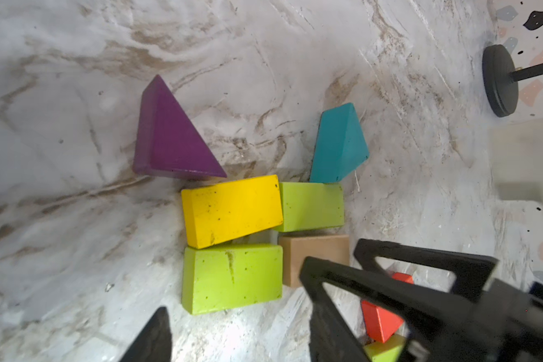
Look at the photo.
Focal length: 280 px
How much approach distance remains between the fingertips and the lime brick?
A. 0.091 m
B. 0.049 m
B. 0.049 m
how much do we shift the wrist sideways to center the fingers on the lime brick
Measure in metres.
0.004 m left.
